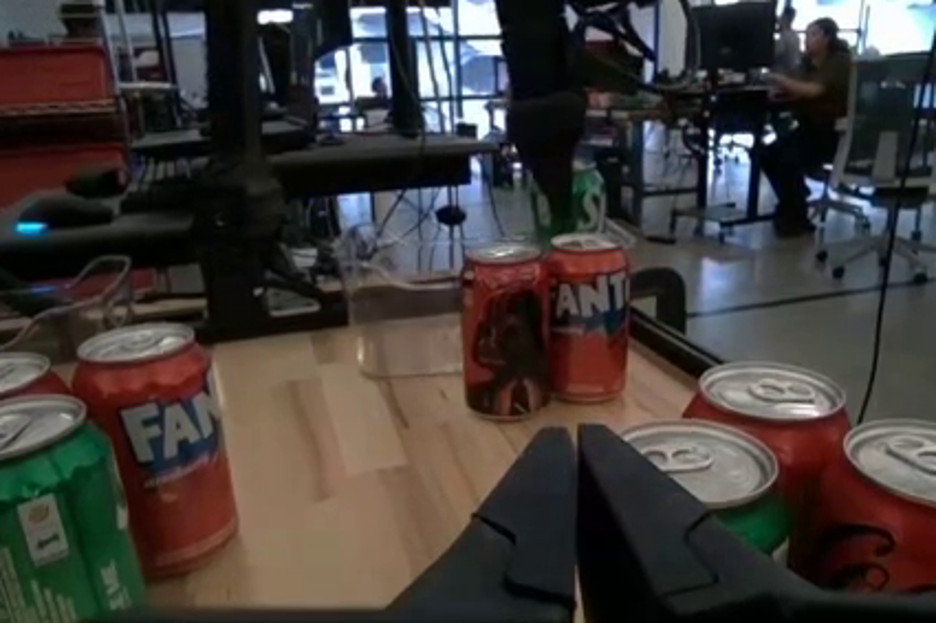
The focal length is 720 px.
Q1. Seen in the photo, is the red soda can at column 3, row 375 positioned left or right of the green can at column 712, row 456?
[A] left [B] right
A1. A

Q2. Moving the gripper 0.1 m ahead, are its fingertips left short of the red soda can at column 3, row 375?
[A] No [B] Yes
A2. B

